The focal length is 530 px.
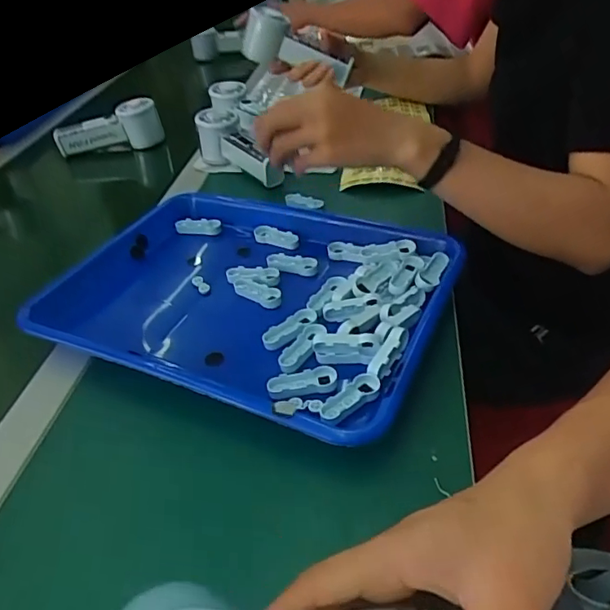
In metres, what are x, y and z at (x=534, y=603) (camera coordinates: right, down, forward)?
(0.082, 0.107, 0.191)

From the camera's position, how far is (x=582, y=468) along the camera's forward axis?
23.4cm

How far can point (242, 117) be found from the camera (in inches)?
27.75

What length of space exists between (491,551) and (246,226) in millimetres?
406

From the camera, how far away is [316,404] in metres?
0.371

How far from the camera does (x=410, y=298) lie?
1.436 feet

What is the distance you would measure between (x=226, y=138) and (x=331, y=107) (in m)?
0.253

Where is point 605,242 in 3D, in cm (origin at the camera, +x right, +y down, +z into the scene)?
(26.4, -5.5, 46.8)

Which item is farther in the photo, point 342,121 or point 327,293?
point 327,293

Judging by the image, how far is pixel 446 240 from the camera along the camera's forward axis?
478 millimetres

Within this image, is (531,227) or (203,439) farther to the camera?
(531,227)

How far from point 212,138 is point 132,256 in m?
0.195

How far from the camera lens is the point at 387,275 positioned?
1.507ft

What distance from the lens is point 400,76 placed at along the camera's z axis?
695 mm

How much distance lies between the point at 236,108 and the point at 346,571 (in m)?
0.599

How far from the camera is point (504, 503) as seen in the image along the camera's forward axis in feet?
0.715

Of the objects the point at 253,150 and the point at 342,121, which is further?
the point at 253,150

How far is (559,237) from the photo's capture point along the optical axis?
0.464 m

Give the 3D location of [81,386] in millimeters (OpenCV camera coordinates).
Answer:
(-164, 60, 393)

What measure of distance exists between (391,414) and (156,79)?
1.009 m

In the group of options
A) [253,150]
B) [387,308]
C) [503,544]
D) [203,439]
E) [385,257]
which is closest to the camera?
[503,544]

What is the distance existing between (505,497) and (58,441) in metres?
0.288

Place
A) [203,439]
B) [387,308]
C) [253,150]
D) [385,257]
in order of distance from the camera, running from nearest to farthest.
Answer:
[203,439]
[387,308]
[385,257]
[253,150]
